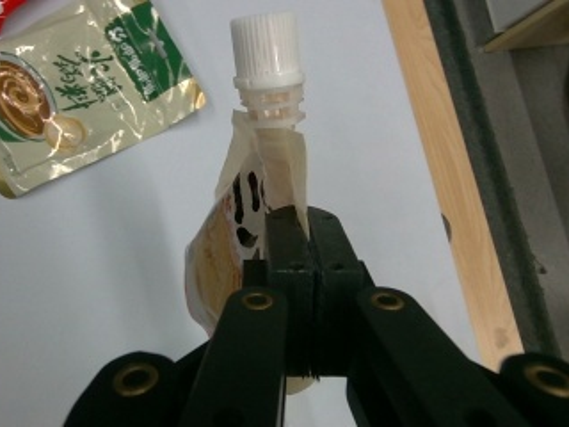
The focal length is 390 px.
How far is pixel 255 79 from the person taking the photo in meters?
0.093

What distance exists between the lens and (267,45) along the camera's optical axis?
0.300 ft

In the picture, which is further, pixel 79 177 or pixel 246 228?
pixel 79 177

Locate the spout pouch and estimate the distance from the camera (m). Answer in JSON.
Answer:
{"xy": [244, 214], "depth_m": 0.127}

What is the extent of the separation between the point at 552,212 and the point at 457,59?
0.650 meters

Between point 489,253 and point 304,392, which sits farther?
point 489,253

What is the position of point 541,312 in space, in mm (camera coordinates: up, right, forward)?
(-337, 874, 1356)

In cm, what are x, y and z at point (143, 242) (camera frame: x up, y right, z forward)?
(-2.4, -11.7, 31.4)

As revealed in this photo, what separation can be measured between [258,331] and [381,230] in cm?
36.2

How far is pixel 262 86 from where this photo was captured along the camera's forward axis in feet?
0.304

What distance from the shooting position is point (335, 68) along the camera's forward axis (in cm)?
41.5

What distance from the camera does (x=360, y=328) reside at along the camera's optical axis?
0.226 ft

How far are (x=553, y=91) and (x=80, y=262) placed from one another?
1815 mm

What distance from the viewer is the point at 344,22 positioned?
1.409ft

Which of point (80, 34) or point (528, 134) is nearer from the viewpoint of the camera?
point (80, 34)

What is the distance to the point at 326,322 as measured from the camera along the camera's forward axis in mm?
77

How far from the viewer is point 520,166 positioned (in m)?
1.416

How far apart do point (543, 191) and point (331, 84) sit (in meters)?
1.364
